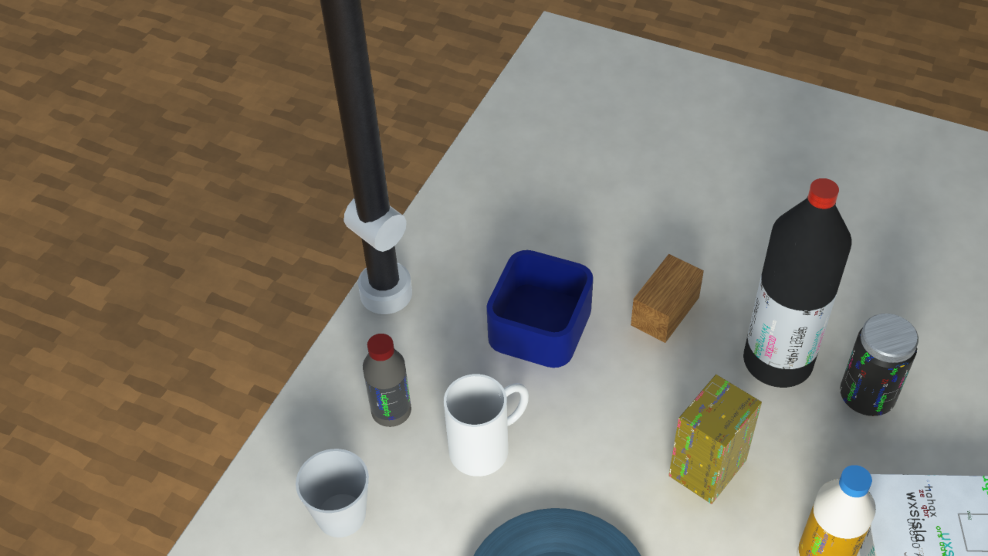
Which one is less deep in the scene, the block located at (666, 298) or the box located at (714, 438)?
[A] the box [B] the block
A
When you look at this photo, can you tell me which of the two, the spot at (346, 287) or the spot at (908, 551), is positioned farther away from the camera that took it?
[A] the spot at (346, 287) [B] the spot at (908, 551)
A
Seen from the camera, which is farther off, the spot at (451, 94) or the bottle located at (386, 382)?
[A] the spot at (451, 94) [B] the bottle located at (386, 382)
A
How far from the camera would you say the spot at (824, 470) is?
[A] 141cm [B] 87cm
A
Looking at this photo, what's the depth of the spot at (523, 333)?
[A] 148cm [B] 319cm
A
